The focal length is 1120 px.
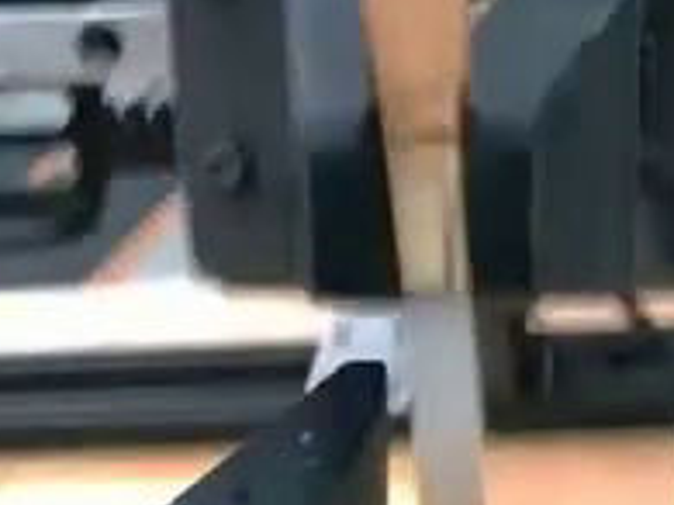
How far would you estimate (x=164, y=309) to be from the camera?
644mm

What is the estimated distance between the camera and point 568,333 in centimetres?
52.5

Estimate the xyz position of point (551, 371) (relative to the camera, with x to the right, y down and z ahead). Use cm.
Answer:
(9.8, 5.4, 50.6)

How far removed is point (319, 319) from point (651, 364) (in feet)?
0.594

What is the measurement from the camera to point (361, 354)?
53.6cm

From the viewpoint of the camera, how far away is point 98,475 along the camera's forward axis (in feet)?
1.704

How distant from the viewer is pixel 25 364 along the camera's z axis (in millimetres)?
589

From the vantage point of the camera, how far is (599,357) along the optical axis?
51.5cm

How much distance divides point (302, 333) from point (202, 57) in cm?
46.4

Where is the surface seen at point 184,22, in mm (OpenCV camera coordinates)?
(-17, -26, 127)

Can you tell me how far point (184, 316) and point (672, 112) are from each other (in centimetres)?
53.2

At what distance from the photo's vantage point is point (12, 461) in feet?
1.766

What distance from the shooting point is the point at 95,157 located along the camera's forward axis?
6.14 inches

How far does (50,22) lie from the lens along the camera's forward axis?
144 millimetres

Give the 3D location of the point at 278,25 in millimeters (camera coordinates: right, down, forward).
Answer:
(-6, -25, 124)
